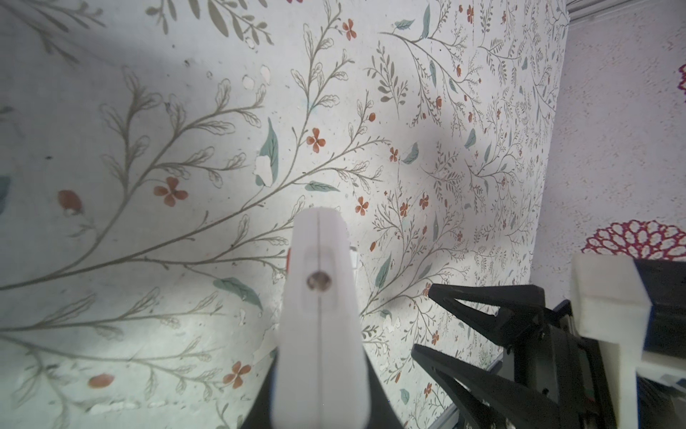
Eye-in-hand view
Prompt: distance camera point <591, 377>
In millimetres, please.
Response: 148 millimetres

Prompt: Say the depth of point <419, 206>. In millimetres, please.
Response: 241 millimetres

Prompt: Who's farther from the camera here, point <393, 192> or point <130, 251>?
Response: Point <393, 192>

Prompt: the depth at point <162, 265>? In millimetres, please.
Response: 110 millimetres

